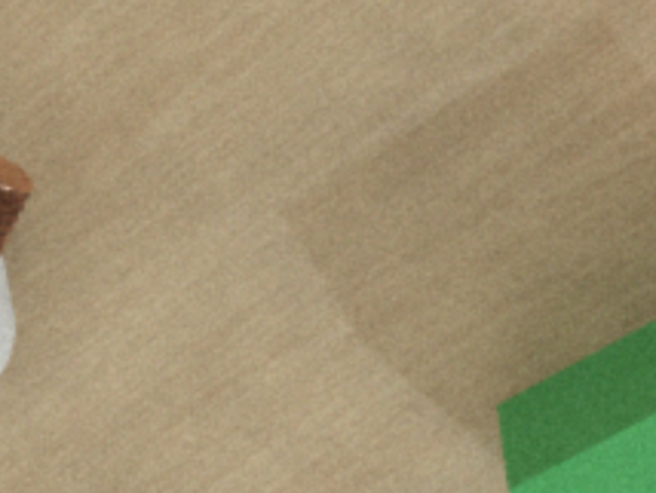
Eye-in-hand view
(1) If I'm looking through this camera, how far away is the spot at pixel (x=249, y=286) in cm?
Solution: 39.8
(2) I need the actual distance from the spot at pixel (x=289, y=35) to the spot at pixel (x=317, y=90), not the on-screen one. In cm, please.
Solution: 1.9
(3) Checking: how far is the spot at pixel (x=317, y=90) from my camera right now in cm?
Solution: 38.1
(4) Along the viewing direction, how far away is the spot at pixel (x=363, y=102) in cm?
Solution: 38.1
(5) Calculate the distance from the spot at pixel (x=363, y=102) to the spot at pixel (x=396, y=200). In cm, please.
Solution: 3.4
